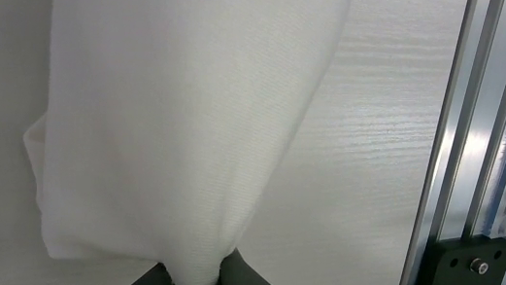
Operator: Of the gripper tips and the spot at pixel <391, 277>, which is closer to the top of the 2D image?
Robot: the gripper tips
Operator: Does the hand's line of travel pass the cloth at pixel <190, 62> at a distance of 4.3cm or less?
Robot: no
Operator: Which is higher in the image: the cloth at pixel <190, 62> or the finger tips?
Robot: the cloth at pixel <190, 62>
